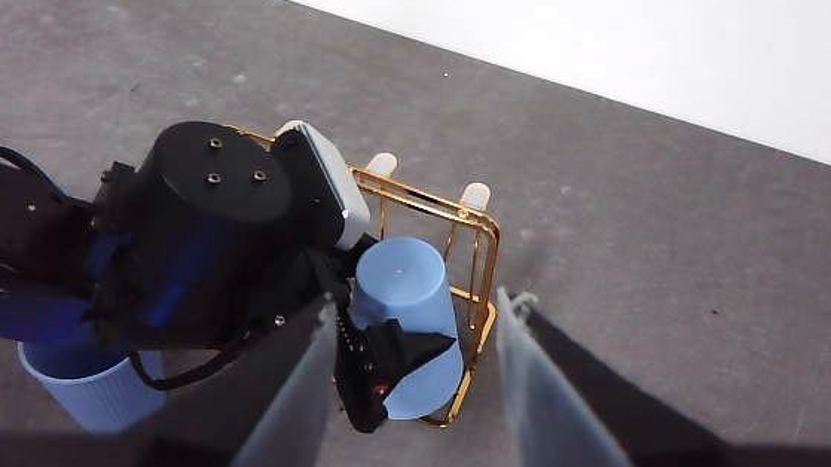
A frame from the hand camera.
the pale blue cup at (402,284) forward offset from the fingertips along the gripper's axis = 6.1in.
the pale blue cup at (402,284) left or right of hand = Left.
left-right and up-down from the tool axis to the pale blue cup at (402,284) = 0.5in to the left and 3.3in down.
